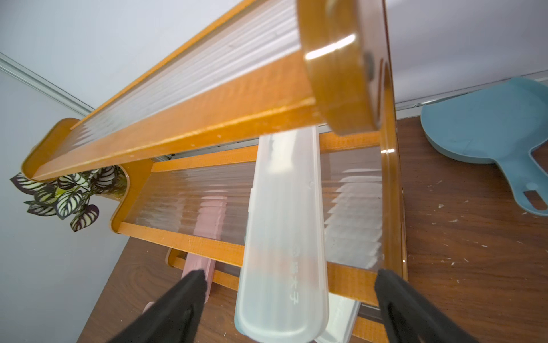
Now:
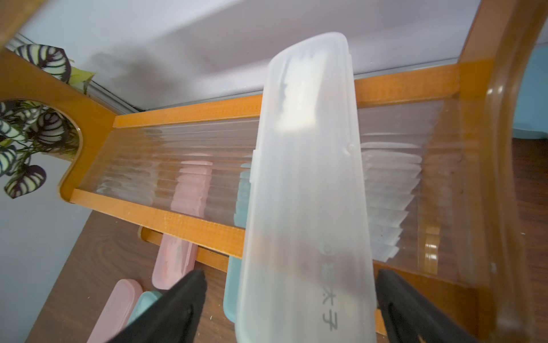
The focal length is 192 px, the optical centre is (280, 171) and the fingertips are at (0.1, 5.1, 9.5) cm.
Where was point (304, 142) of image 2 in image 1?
[284, 181]
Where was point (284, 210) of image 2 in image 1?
[270, 230]
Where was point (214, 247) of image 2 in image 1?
[224, 260]
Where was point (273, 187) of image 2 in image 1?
[264, 214]
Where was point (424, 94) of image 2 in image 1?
[364, 143]
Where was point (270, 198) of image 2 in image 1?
[262, 221]
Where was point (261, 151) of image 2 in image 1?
[256, 189]
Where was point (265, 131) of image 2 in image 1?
[259, 174]
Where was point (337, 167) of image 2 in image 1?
[304, 199]
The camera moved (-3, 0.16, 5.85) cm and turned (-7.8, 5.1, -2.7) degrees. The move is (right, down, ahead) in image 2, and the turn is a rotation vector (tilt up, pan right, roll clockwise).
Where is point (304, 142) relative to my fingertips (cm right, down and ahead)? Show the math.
Match in image 1: (284, 181)
Lens distortion: small
Without the rotation = (284, 181) rotated by (7.8, -5.1, 2.7) degrees = (267, 155)
Disparity in x = 267 - 304 = -37 px
Pixels from centre = 267 - 280 = -13 px
Depth = (focal length · move right - pixels from centre · move ahead) / disparity = (192 · (-3) - (-13) · 5.85) / (-37) = (-576 - (-76.05)) / (-37) = -499.95 / (-37) = 13.5 cm
Right of the camera = (x - centre x) · depth / focal length = (304 - 280) · 13.5 / 192 = 1.7 cm
Down from the camera = (y - centre y) · depth / focal length = (142 - 171) · 13.5 / 192 = -2.0 cm
Offset = (right, down, depth) - fingertips = (1.7, -2.0, 13.5) - (0.1, 5.1, 9.5) = (1.6, -7.1, 4.0) cm
If I closed now, would that point be between the fingertips? no
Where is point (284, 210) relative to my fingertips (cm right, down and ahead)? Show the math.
Match in image 1: (270, 230)
Lens distortion: small
Without the rotation = (270, 230) rotated by (7.8, -5.1, 2.7) degrees = (251, 202)
Disparity in x = 251 - 284 = -33 px
Pixels from centre = 251 - 280 = -29 px
Depth = (focal length · move right - pixels from centre · move ahead) / disparity = (192 · (-3) - (-29) · 5.85) / (-33) = (-576 - (-169.65)) / (-33) = -406.35 / (-33) = 12.3 cm
Right of the camera ≈ 0.2 cm
Down from the camera ≈ 2.3 cm
Offset = (right, down, depth) - fingertips = (0.2, 2.3, 12.3) - (0.1, 5.1, 9.5) = (0.1, -2.8, 2.8) cm
If I closed now, would that point be between the fingertips? no
